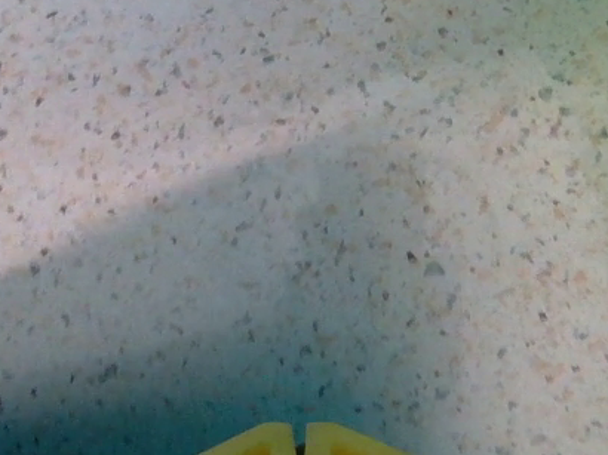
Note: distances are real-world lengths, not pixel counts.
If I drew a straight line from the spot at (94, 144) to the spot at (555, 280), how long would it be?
~5.3 in
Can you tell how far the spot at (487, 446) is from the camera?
~6.4 in
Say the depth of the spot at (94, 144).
~6.6 in
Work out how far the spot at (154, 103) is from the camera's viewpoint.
~6.5 in
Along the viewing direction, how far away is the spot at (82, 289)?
~6.8 in
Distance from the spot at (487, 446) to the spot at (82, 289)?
~5.0 in
